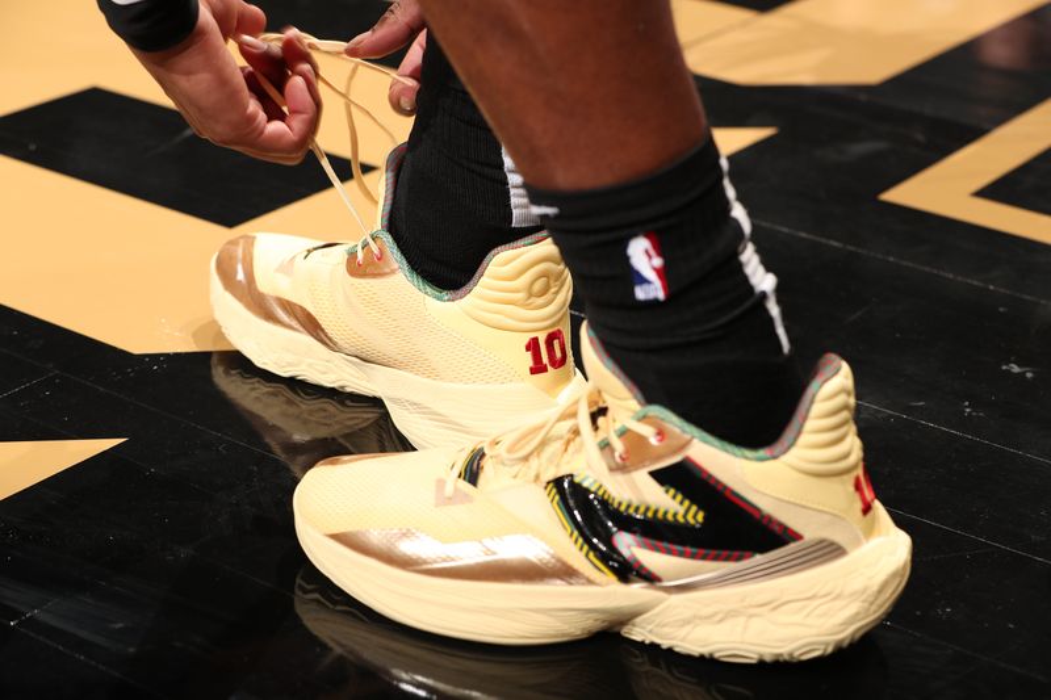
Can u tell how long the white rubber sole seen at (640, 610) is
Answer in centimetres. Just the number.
29.1
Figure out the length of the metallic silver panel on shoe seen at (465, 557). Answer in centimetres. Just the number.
13.5
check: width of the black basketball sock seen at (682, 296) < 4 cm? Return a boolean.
False
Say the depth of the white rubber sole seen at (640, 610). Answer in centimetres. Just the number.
105.5
